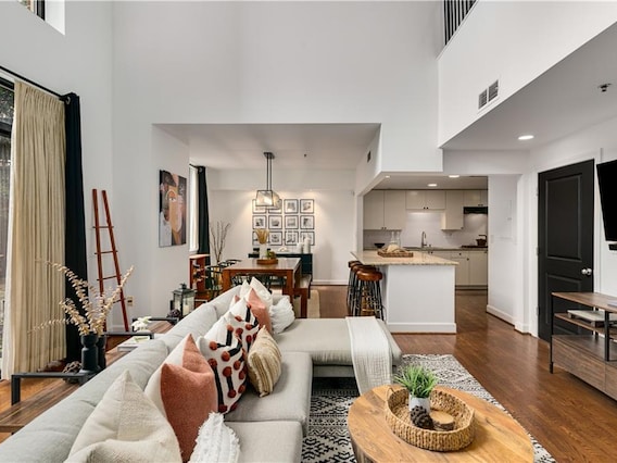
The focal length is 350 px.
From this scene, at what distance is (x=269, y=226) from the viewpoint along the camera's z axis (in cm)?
869

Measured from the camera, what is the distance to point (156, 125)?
14.5 feet

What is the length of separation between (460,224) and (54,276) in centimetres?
754

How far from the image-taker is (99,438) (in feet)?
3.10

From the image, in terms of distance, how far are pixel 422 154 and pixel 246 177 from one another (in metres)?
4.94

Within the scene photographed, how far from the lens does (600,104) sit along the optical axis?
276cm

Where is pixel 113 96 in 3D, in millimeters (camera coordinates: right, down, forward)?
(-2377, -1654, 4379)

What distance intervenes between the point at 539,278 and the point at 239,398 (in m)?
4.06

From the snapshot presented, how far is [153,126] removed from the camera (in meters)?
4.39

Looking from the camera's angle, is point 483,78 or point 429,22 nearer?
point 483,78

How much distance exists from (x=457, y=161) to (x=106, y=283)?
4.62m

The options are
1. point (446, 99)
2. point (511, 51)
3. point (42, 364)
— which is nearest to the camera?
point (511, 51)

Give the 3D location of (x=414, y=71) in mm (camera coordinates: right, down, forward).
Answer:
(1283, -1936, 4188)

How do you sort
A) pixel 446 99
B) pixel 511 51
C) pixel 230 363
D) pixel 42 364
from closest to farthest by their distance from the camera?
pixel 230 363 → pixel 511 51 → pixel 42 364 → pixel 446 99

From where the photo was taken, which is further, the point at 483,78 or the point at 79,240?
the point at 79,240

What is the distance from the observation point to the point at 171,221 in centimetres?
476

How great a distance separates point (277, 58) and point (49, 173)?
2716 millimetres

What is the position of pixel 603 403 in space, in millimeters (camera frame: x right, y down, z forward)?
(2241, 1307, 2579)

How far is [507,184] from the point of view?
498 cm

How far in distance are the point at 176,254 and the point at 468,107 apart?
4.07m

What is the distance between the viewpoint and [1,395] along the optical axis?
2.84 m

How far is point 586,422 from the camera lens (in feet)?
7.66

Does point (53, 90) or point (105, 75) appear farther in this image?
point (105, 75)
